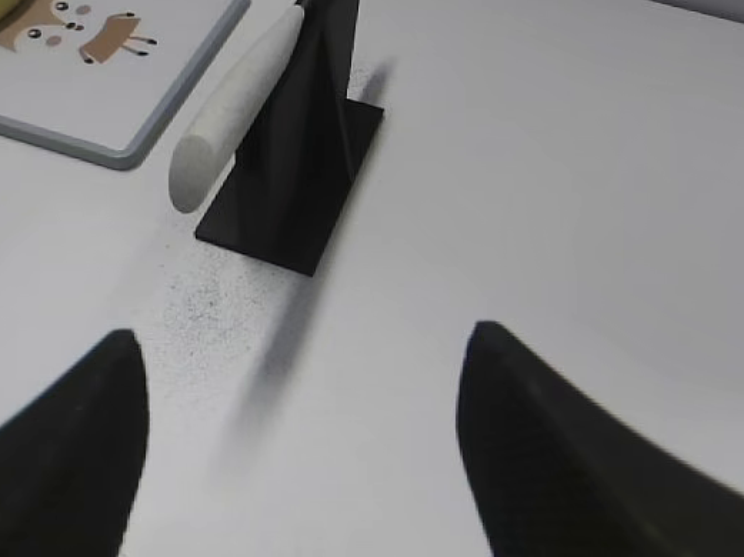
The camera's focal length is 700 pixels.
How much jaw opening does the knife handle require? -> Around 2.1 centimeters.
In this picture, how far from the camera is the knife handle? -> Around 27.4 centimeters.
